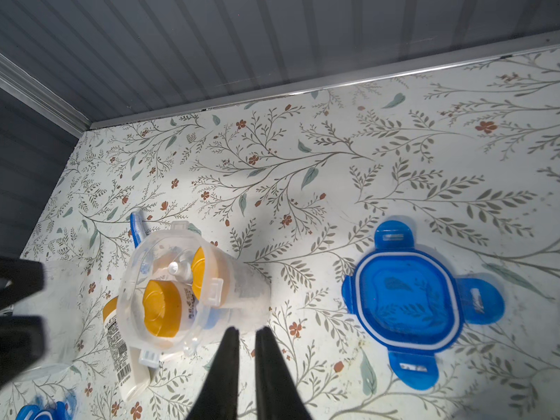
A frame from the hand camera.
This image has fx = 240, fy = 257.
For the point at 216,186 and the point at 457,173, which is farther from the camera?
The point at 216,186.
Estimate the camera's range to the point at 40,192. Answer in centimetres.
52.9 cm.
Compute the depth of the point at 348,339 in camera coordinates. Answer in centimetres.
23.9 cm.
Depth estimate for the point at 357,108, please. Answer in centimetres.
33.2 cm.
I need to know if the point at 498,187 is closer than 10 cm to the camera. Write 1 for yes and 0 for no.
0
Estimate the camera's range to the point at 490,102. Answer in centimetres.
28.3 cm.
